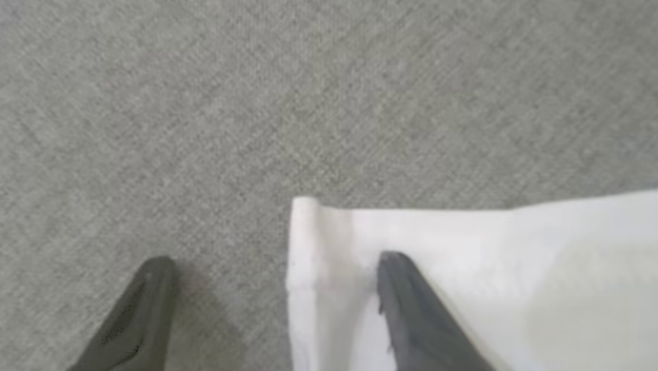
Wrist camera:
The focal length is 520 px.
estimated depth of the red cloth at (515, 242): Not in the image
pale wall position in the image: No pale wall in view
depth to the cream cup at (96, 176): Not found
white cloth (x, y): (602, 327)
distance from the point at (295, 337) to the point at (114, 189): 4.7cm
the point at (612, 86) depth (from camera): 10.4cm
